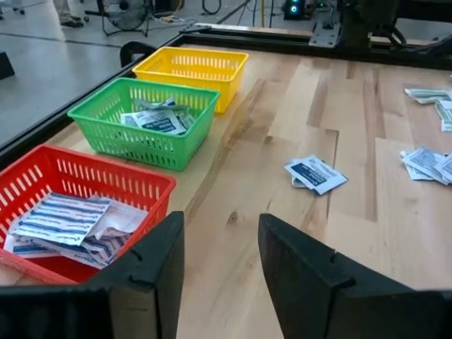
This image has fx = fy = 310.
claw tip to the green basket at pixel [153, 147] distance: 234 mm
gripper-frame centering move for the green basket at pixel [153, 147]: left 58 mm; down 33 mm
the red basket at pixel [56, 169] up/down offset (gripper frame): down 46 mm
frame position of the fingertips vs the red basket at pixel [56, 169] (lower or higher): lower
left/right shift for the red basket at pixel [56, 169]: left 150 mm
